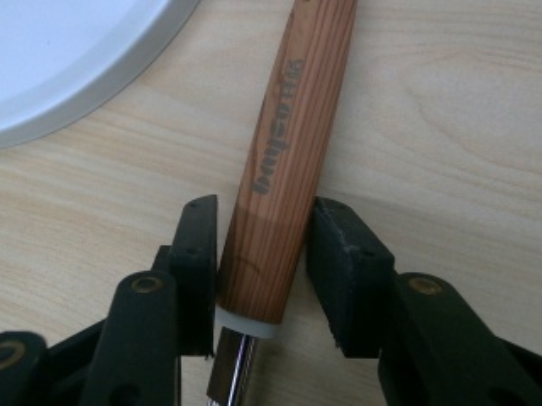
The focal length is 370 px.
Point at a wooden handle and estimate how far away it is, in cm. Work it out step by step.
Position in the image: (278, 188)
Endpoints: (252, 146), (320, 164)
Size in pixels = √((320 - 252)² + (164 - 146)²) = 70 px
Real size ≈ 1.6 cm
Depth = focal length × real size / size in pixels = 370 × 1.6 / 70 = 8.5 cm
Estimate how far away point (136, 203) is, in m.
0.127
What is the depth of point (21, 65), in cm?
13.1
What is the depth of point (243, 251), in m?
0.083
